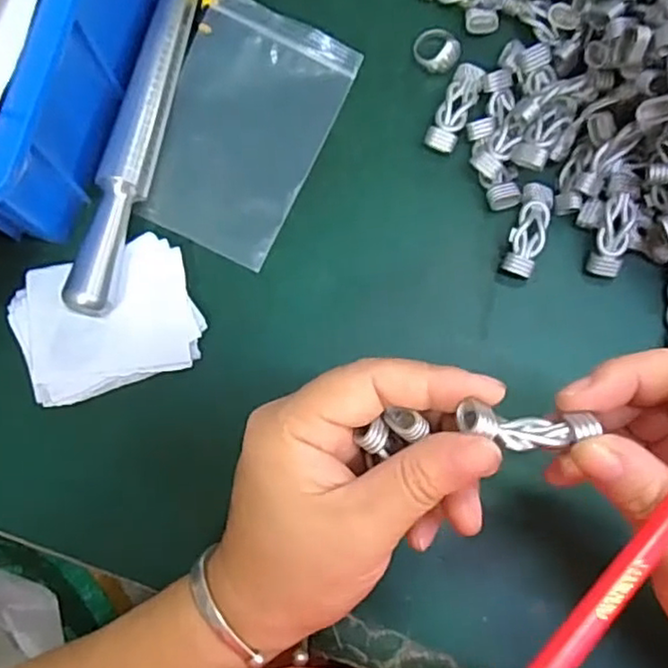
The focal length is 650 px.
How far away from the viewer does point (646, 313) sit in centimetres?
31.8

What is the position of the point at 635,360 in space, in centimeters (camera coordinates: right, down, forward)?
(9.8, 0.9, 21.1)

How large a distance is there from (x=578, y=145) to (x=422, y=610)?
0.23 m

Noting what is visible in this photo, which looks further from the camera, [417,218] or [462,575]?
[417,218]

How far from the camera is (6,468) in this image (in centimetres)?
30.1

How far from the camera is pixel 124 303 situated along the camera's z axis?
31.0cm

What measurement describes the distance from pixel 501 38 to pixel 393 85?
5.8 centimetres

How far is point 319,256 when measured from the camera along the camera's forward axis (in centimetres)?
32.3

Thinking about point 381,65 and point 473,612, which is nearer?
point 473,612

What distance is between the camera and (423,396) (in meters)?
0.21

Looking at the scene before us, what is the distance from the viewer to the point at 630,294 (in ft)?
1.05

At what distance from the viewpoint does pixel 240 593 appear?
0.21 m

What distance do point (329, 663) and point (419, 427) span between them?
14.6 cm

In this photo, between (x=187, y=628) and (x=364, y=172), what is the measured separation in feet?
0.74

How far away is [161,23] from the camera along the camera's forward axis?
0.32m

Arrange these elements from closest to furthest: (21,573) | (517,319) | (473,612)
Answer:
(473,612), (517,319), (21,573)

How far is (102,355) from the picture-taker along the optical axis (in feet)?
1.00

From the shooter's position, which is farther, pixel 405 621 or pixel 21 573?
pixel 21 573

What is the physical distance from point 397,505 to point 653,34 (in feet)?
0.70

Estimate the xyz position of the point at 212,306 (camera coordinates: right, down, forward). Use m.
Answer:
(-0.059, -0.013, 0.317)

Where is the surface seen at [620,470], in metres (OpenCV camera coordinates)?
(0.088, 0.042, 0.197)

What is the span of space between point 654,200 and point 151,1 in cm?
25.6

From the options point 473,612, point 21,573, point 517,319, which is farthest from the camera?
point 21,573
